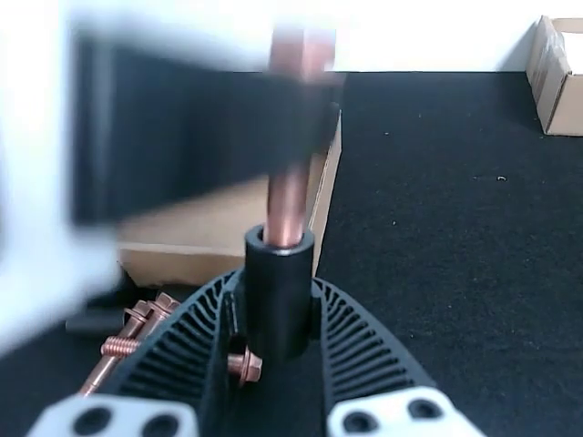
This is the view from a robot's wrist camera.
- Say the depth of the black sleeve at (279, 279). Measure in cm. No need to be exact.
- Approx. 11 cm.
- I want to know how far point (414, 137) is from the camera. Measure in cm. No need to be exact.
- Approx. 35 cm.
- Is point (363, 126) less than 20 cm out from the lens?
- No.
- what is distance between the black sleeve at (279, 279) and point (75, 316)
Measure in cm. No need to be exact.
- Approx. 18 cm.
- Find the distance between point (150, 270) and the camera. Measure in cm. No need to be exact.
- Approx. 25 cm.
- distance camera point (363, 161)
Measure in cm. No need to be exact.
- Approx. 33 cm.
